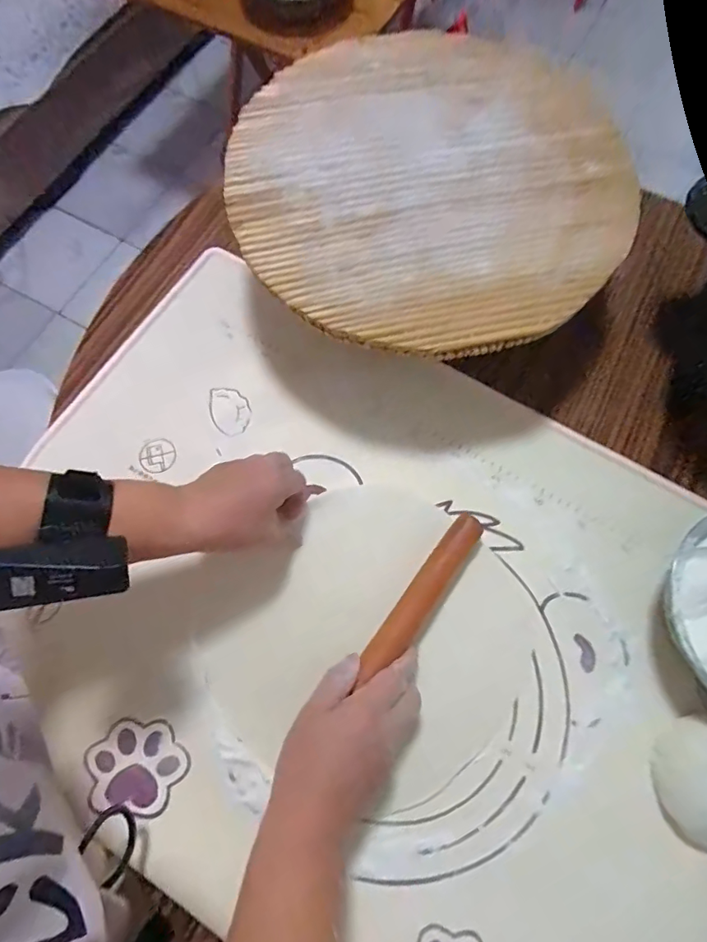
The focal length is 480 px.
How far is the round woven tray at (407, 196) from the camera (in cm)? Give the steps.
Edge pixels: (224, 196), (642, 196)
Actual size ≈ 37.7 cm
Size in pixels = 642 - 224 = 418 px
Depth = focal length * actual size / size in pixels = 480 * 37.7 / 418 = 43.3 cm
